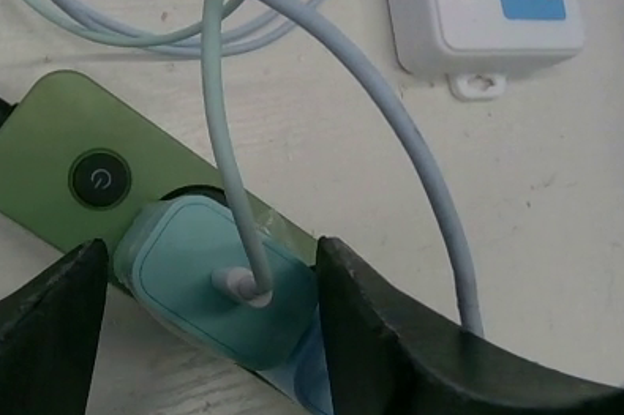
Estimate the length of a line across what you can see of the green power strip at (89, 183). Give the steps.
Real span ≈ 4.3 cm
Edge pixels: (48, 242), (138, 115)
Span in pixels = √((138 − 48)² + (242 − 115)²) = 156 px
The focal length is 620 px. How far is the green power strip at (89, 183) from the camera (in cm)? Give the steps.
Distance from the camera = focal length × real span / span in pixels = 620 × 4.3 / 156 = 17.1 cm
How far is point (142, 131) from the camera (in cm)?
17.7
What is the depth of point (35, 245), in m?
0.191
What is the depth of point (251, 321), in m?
0.145
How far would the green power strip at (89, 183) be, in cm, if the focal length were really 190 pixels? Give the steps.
Distance from the camera = focal length × real span / span in pixels = 190 × 4.3 / 156 = 5.2 cm
